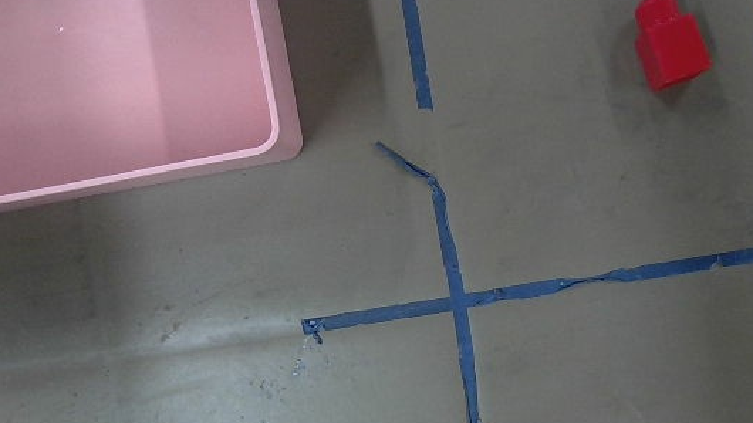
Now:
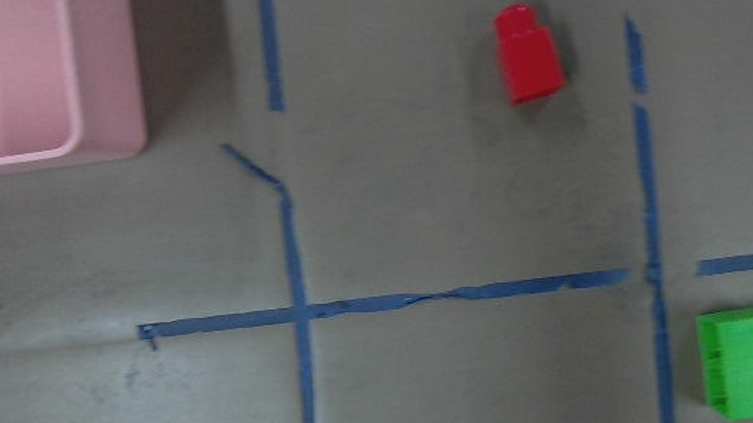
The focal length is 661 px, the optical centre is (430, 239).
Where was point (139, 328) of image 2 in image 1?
[304, 323]
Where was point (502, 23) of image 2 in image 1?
[643, 12]
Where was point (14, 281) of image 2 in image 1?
[183, 284]
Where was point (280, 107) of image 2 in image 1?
[429, 104]
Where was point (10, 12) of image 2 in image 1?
[172, 29]
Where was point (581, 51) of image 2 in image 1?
[719, 35]
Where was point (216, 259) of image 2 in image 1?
[375, 253]
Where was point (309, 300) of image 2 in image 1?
[466, 289]
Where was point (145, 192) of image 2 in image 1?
[305, 193]
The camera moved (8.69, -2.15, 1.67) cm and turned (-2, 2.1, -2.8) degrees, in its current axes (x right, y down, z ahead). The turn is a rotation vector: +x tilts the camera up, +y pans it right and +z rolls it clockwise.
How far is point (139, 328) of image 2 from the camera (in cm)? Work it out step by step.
In image 1: (304, 323)
Lens distortion: small
With the camera's turn undone = (304, 323) rotated by (2, -2.1, 2.8) degrees = (276, 293)
Disparity in x = 276 - 139 = 137 px
Pixels from centre = 276 - 430 = -154 px
Depth = (focal length · move right - pixels from centre · move ahead) / disparity = (661 · 8.69 - (-154) · 1.67) / 137 = (5744.09 - (-257.18)) / 137 = 6001.27 / 137 = 43.8 cm
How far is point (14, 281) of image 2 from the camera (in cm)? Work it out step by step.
In image 1: (183, 284)
Lens distortion: small
With the camera's turn undone = (183, 284) rotated by (2, -2.1, 2.8) degrees = (154, 248)
Disparity in x = 154 - 14 = 140 px
Pixels from centre = 154 - 430 = -276 px
Depth = (focal length · move right - pixels from centre · move ahead) / disparity = (661 · 8.69 - (-276) · 1.67) / 140 = (5744.09 - (-460.92)) / 140 = 6205.01 / 140 = 44.3 cm
